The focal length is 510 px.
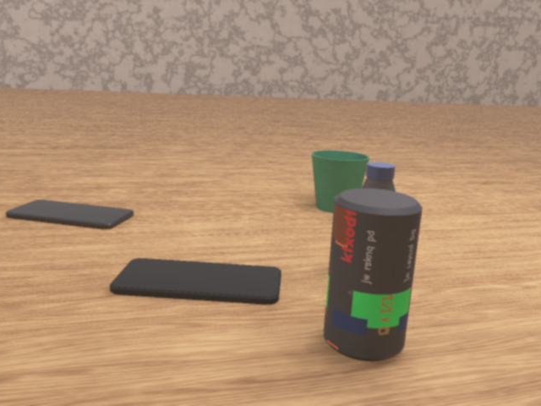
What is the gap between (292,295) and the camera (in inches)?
19.52

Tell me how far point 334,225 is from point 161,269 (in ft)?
0.704

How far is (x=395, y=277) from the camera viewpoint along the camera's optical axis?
370 mm

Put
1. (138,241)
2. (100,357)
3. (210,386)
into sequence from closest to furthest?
(210,386), (100,357), (138,241)

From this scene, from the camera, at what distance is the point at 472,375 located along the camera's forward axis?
37.9 centimetres

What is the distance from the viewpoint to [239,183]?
94.0 centimetres

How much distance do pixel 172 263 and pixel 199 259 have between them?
4.3cm

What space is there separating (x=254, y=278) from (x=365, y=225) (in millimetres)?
181

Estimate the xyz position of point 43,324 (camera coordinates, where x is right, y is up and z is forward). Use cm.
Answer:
(-18.6, -9.9, 42.3)

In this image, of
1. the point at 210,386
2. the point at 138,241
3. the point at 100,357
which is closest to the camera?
the point at 210,386

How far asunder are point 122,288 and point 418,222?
0.274m

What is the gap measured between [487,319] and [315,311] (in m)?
0.158

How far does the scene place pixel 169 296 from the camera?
0.476 m

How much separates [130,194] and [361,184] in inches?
14.38

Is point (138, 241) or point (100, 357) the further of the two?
point (138, 241)

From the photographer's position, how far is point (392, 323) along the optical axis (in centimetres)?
38.1

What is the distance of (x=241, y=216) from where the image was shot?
73.7 cm

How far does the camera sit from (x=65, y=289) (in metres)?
0.486

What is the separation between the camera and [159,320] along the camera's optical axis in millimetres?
438

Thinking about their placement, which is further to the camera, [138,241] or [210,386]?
[138,241]

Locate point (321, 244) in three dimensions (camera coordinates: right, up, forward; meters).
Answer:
(0.064, -0.052, 0.639)

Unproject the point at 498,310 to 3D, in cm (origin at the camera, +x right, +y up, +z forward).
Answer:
(21.7, -10.3, 48.4)
